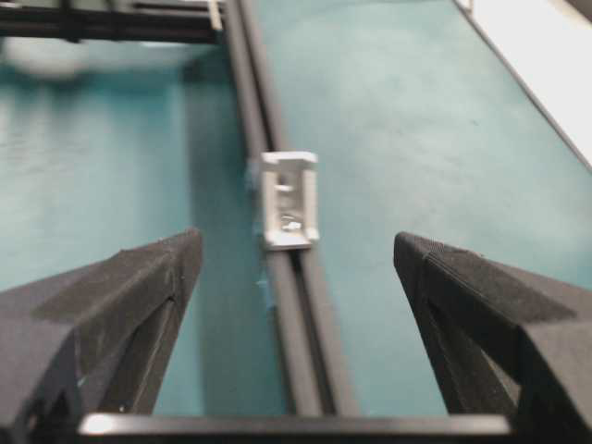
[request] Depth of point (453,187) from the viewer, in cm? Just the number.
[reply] 32.7
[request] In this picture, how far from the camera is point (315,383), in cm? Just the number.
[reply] 19.2
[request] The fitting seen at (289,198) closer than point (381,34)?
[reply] yes
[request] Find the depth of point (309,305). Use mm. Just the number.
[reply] 217
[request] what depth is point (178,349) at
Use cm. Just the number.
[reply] 23.5
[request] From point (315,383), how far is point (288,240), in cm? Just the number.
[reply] 6.0
